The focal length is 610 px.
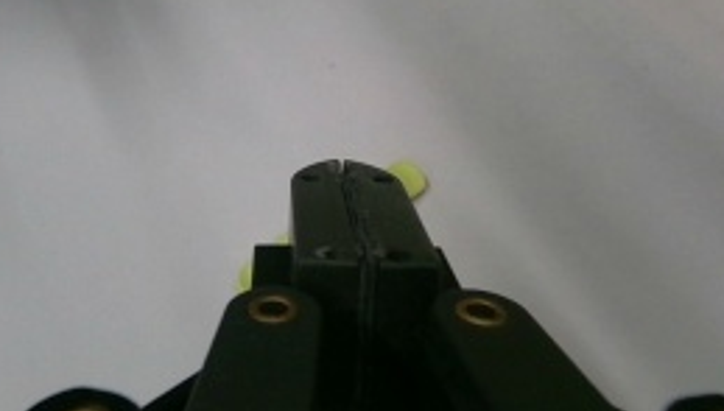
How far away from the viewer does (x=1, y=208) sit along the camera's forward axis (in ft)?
0.682

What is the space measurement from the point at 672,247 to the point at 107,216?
17.6 centimetres

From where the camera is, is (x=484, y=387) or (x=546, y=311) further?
(x=546, y=311)

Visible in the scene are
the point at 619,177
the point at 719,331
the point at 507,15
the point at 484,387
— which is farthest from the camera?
the point at 507,15

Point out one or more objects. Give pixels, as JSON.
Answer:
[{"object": "clip", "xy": [409, 177]}]

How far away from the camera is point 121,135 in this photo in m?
0.217

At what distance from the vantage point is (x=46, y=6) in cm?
24.9

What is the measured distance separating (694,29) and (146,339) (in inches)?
8.13

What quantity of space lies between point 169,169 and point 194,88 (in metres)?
0.035

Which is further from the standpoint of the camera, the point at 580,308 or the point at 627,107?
the point at 627,107

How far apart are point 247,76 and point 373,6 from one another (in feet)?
0.183

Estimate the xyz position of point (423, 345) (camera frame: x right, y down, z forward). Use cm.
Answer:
(0.7, 1.7, 7.7)

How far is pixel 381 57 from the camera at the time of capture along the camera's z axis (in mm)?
222

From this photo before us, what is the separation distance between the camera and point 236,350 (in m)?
0.063

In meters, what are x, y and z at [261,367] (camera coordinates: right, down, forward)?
(-0.010, 0.016, 0.061)

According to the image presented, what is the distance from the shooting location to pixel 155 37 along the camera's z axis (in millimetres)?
236

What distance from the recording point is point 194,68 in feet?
0.746

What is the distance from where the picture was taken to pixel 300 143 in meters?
0.209
